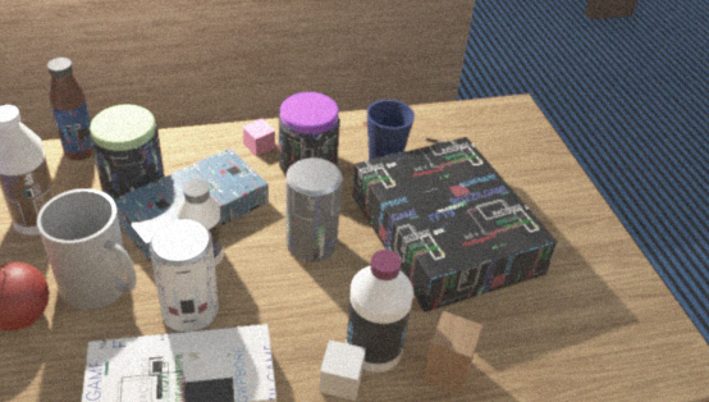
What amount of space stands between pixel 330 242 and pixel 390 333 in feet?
0.57

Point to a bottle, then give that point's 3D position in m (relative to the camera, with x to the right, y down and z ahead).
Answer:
(380, 311), at (0.026, 0.111, 0.738)

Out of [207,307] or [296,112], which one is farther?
[296,112]

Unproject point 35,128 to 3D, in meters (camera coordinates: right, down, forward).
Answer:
(-0.618, -0.139, 1.366)

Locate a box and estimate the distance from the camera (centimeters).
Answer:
(178, 382), 73.5 centimeters

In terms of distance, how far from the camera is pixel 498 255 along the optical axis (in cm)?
86.3

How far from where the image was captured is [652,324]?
88.3 cm

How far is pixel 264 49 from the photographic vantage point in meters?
1.37

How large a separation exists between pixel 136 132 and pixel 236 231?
180 millimetres

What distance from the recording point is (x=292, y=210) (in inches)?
33.98

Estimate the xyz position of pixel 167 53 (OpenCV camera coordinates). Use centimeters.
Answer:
(-34.9, -27.5, 132.3)

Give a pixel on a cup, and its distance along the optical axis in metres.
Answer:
[388,136], 0.992 metres

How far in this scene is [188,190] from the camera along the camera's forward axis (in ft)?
2.72

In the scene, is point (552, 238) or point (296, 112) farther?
point (296, 112)

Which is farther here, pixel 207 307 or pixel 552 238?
pixel 552 238

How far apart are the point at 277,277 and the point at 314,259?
51 mm

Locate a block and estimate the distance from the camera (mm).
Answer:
(259, 137), 1036 mm

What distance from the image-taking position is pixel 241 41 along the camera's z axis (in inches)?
52.90

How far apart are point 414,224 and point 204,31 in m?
0.64

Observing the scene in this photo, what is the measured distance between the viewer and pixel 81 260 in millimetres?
783

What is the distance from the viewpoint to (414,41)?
1.44 meters
